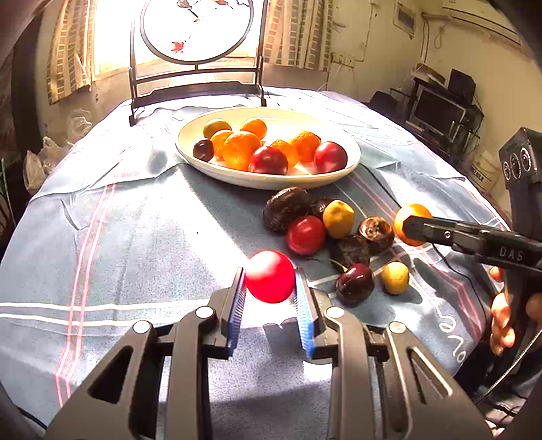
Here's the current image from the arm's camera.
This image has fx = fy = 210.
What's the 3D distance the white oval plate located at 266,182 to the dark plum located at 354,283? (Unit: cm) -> Around 11.3 cm.
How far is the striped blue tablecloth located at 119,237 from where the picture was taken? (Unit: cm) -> Looks like 15.8 cm.
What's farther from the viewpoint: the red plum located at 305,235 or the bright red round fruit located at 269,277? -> The red plum.
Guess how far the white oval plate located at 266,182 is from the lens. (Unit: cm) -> That's 18.4 cm.
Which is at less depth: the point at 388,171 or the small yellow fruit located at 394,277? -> That would be the small yellow fruit located at 394,277.
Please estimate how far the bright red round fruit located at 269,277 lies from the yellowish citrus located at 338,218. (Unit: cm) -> The distance is about 7.5 cm.
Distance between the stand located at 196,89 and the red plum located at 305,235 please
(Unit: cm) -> I'd say 51.9 cm.
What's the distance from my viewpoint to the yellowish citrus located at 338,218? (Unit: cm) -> I'd say 15.0 cm.
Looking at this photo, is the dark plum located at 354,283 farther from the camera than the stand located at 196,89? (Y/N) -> N
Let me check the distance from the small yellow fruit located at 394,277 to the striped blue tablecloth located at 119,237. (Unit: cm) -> I get 23.9 cm.
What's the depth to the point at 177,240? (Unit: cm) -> I'd estimate 16.5 cm.
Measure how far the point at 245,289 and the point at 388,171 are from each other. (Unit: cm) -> The distance is about 30.5 cm.
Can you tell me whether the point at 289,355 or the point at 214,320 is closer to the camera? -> That's the point at 214,320.
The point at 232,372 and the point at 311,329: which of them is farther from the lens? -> The farther one is the point at 232,372.
